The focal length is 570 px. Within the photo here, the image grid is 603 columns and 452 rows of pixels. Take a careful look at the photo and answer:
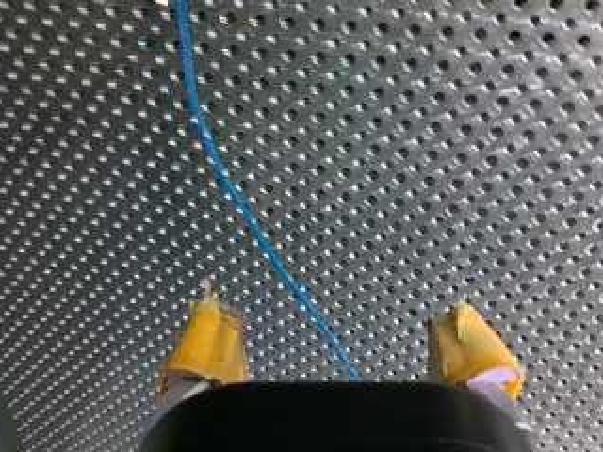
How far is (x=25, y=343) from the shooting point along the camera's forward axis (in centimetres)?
59.2

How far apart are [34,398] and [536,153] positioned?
1.879 ft

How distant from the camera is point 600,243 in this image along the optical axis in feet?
1.296

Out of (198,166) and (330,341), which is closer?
(198,166)

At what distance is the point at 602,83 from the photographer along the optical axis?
34.3 centimetres

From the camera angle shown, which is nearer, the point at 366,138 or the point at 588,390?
the point at 366,138

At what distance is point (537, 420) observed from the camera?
494mm

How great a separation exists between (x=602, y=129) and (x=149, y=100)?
309mm

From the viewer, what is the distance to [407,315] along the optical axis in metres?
0.466

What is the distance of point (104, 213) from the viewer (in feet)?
1.594

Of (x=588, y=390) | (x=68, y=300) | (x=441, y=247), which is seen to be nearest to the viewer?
(x=441, y=247)

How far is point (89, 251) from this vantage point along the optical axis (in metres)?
0.509

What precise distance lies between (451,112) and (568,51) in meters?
0.077

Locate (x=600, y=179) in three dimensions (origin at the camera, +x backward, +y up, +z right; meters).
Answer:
(-0.373, 0.031, 0.199)

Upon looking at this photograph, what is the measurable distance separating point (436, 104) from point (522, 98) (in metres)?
0.054

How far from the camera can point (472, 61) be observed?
0.354 meters

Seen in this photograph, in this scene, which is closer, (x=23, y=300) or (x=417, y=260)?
(x=417, y=260)

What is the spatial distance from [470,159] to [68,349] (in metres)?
0.435

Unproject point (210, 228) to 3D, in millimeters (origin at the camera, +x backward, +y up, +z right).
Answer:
(-466, -2, -74)

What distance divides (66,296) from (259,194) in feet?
0.766

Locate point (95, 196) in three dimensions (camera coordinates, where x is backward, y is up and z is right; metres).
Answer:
(-0.476, 0.024, -0.169)

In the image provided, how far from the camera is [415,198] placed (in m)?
0.410

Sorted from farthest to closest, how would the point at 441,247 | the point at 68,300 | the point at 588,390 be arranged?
1. the point at 68,300
2. the point at 588,390
3. the point at 441,247
